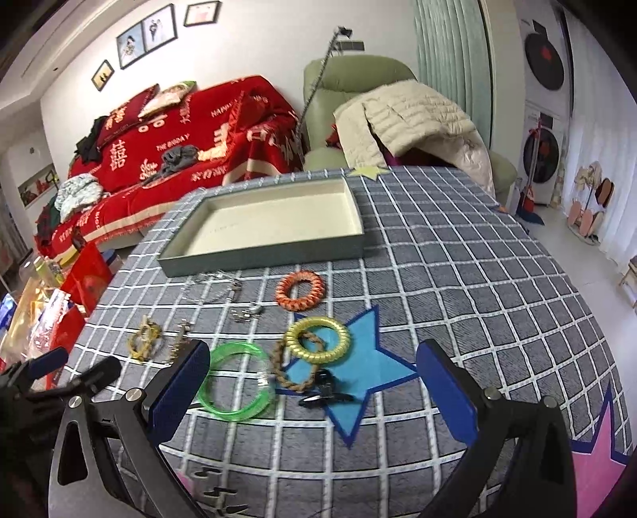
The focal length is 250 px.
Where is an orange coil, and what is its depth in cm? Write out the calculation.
Pixel: (306, 303)
Edges: (275, 291), (325, 291)
Size in pixels = 325 - 275 = 50 px
True size ≈ 5.4 cm
Distance = focal length · true size / size in pixels = 250 · 5.4 / 50 = 27.0 cm
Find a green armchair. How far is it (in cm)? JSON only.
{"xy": [348, 76], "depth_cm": 105.8}
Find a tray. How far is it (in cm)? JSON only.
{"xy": [301, 222], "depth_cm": 38.3}
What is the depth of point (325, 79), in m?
1.058
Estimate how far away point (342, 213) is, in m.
0.392
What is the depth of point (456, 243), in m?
0.300
